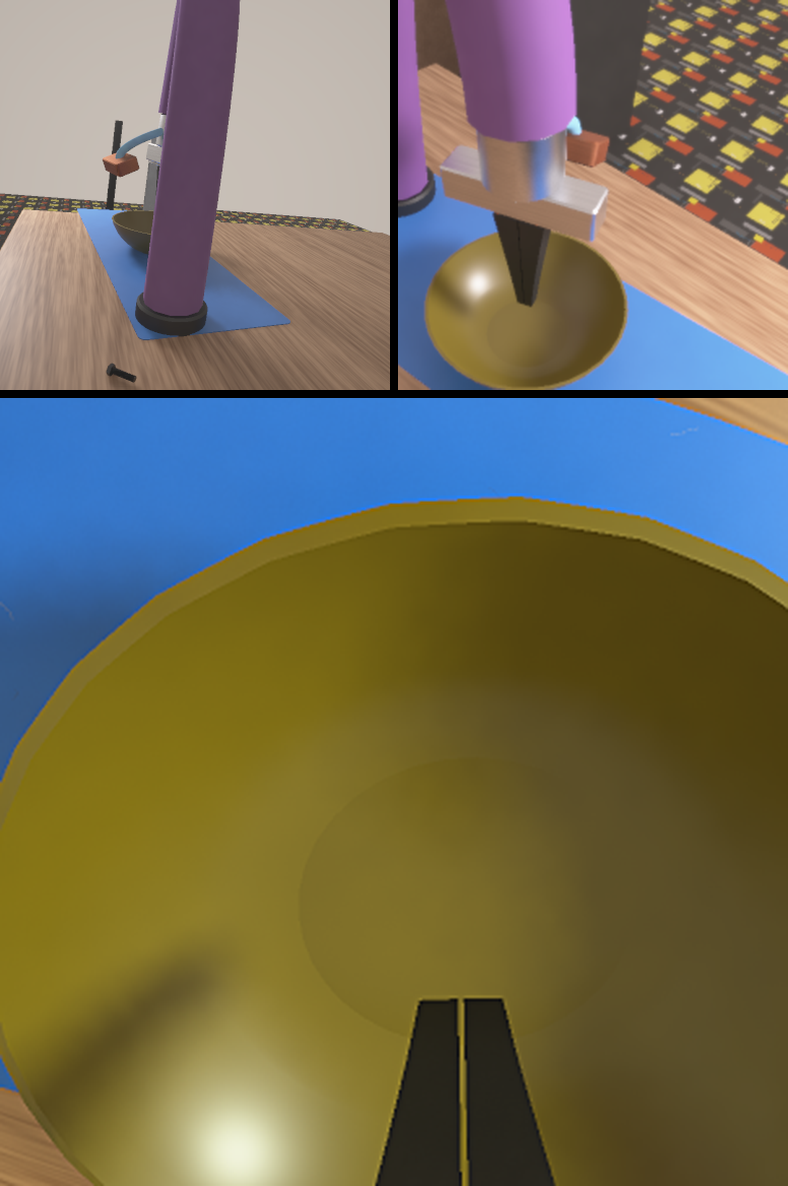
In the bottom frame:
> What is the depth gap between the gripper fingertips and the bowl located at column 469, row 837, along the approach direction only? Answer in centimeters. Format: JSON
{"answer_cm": 4.0}
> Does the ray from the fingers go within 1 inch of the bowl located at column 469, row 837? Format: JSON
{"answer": true}
